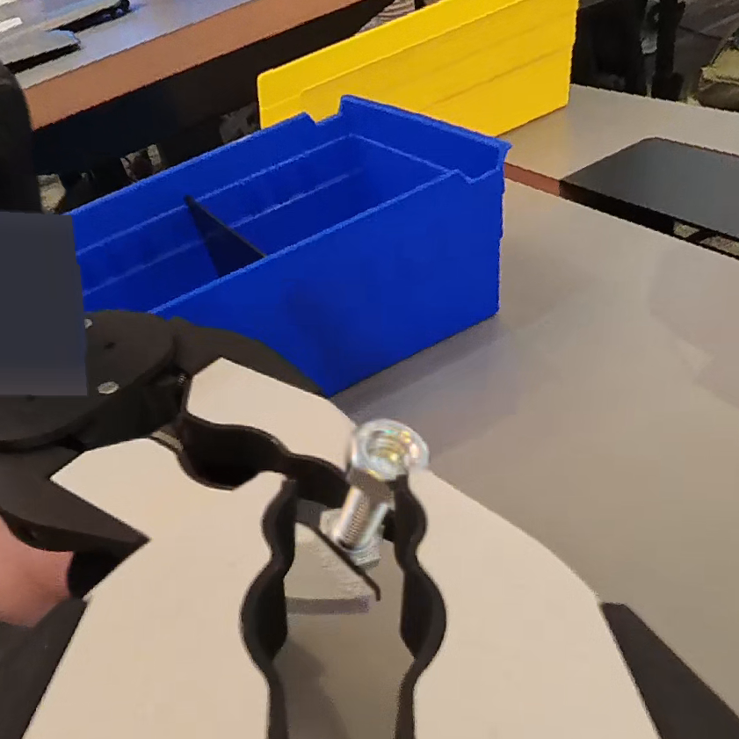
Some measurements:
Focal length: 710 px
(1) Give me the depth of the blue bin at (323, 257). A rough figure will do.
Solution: 40 centimeters.
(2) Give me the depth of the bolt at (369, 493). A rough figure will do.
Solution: 15 centimeters.
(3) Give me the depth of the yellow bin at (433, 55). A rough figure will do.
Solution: 68 centimeters.
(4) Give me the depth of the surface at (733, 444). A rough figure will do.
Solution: 34 centimeters.
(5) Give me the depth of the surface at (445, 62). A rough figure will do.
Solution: 69 centimeters.
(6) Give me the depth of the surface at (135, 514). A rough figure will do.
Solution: 17 centimeters.
